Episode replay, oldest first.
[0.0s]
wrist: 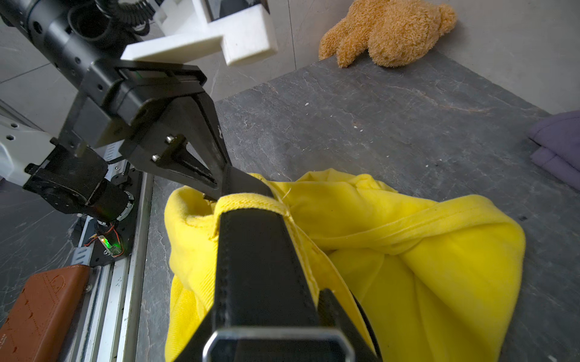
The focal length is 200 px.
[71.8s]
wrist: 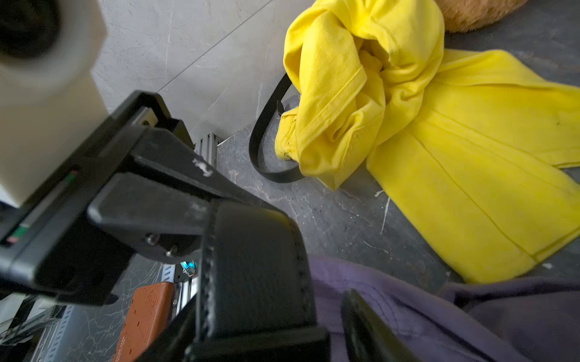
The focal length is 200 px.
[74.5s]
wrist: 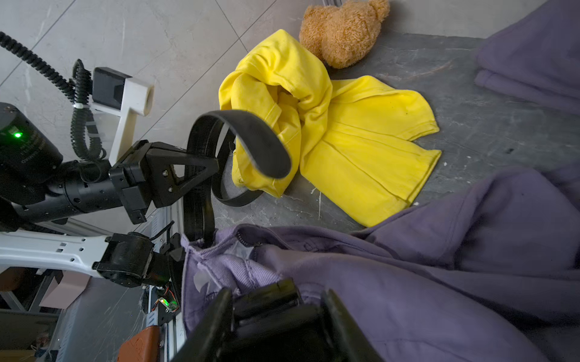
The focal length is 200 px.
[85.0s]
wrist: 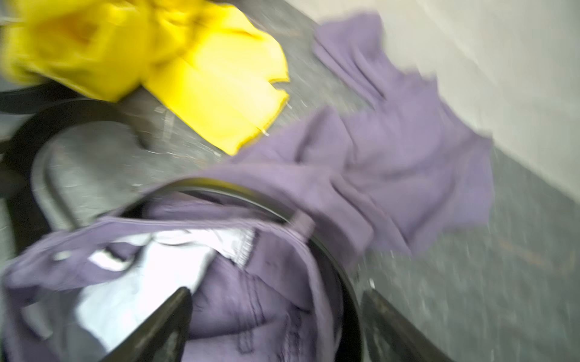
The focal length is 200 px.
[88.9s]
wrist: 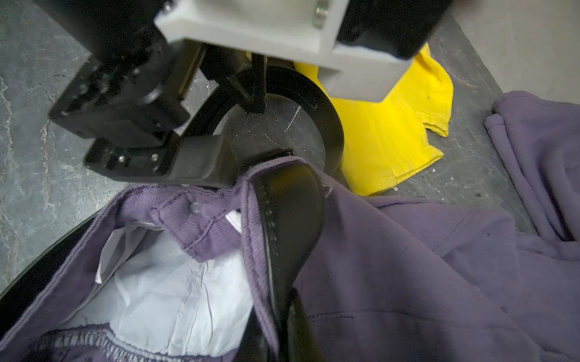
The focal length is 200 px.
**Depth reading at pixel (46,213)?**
Estimated at 15.9 cm.

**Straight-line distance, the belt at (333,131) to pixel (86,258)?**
20.9 cm or so.

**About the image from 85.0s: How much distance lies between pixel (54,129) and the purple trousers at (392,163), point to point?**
That's roughly 46.8 cm.

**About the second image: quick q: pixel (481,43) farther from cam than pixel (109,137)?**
yes

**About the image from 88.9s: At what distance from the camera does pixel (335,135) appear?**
I'd estimate 21.2 cm.

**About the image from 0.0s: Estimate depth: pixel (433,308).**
I'd say 21.2 cm.

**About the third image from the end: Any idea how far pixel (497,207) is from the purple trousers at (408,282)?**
I'd say 12.4 cm.

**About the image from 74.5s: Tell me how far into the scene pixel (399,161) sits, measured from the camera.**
I'd estimate 31.7 cm.

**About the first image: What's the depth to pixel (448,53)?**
45.7 cm, roughly.

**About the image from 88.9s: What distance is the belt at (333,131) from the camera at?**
Around 21.5 cm.

